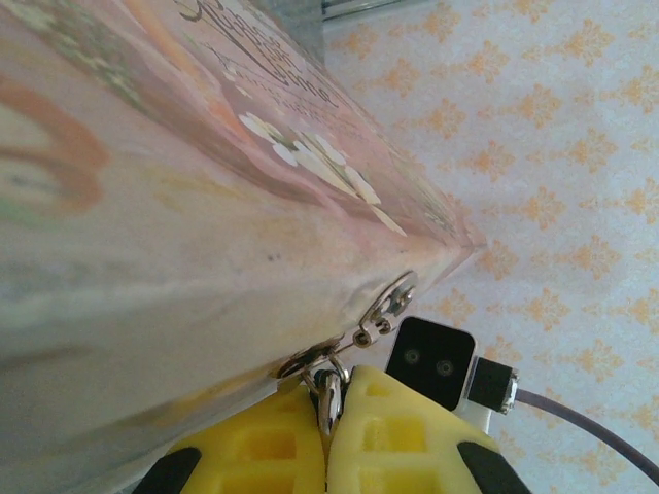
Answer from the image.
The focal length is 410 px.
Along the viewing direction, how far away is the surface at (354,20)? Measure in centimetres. 64.4 centimetres
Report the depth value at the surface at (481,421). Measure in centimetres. 19.7 centimetres
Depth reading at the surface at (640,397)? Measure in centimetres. 53.1 centimetres
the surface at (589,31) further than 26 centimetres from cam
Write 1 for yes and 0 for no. 1
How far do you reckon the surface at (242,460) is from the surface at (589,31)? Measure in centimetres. 67.6 centimetres
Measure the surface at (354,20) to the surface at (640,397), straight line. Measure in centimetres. 68.4 centimetres
